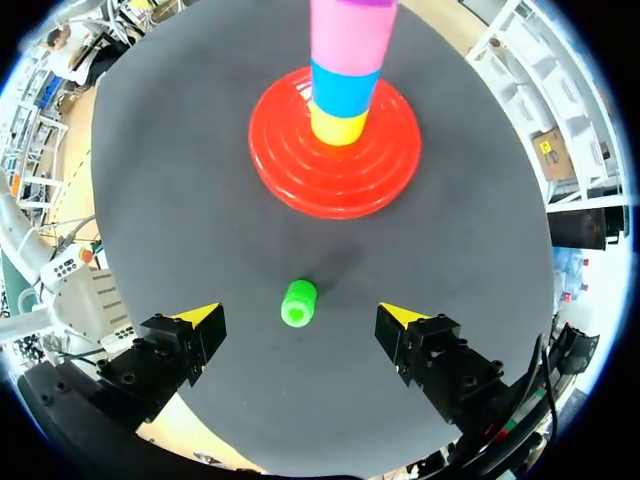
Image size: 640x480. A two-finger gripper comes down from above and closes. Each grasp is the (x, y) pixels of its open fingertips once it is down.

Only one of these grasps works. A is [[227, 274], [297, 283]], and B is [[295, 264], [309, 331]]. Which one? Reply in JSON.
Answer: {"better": "B", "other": "finger_hits_object"}

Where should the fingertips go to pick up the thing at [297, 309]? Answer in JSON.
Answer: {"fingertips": [[275, 290], [326, 306]]}

